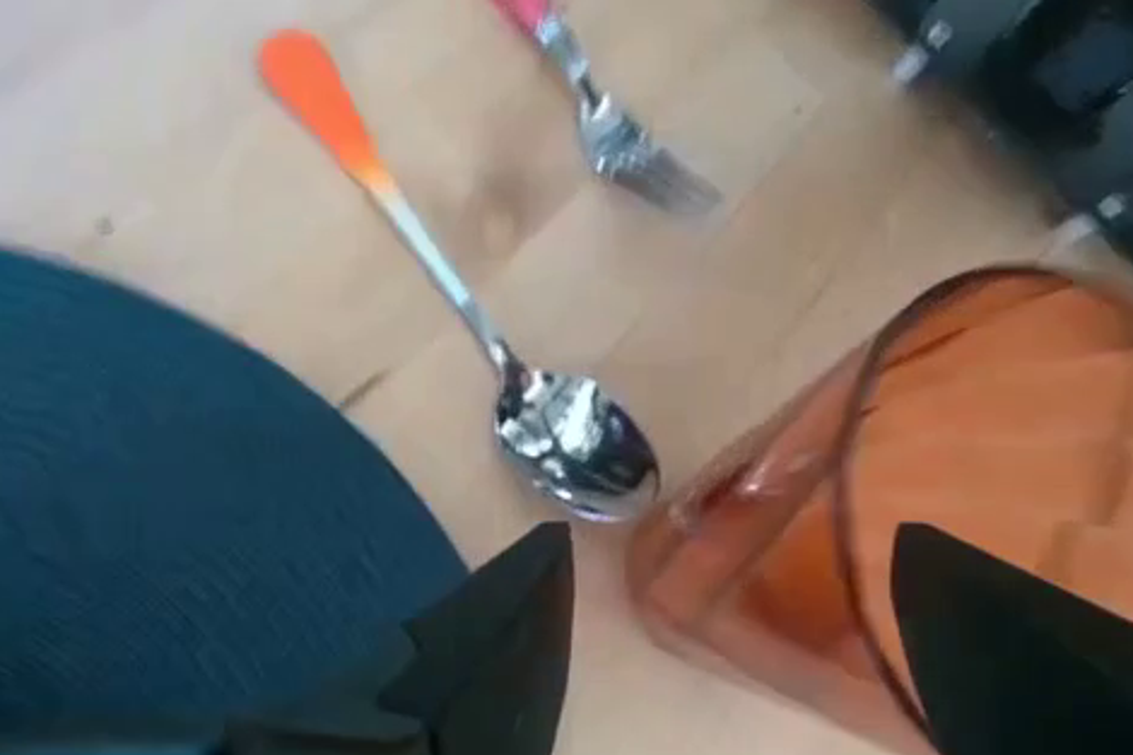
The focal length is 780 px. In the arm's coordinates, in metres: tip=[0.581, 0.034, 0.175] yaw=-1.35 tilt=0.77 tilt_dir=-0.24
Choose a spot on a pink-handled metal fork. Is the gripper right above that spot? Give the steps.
Pink-handled metal fork: pixel (630, 160)
Going straight down, the gripper lands at: (477, 632)
Error right in the picture ≈ 0.047 m
Error up in the picture ≈ 0.185 m
Picture right, in the arm's axes = (cos(yaw), sin(yaw)) = (cos(-1.35), sin(-1.35)) = (0.219, -0.976)
Picture up, in the arm's axes = (-sin(yaw), cos(yaw)) = (0.976, 0.219)
Move = error right · picture right + error up · picture up = 0.047 · (0.219, -0.976) + 0.185 · (0.976, 0.219) = (0.191, -0.005) m
Target = tip + move = (0.581, 0.034) + (0.191, -0.005) = (0.772, 0.029) m
Distance to move = √(0.191² + (-0.005)²) = 0.191 m
Lined up (within 0.02 m)? 0.191 ≥ 0.02, so no
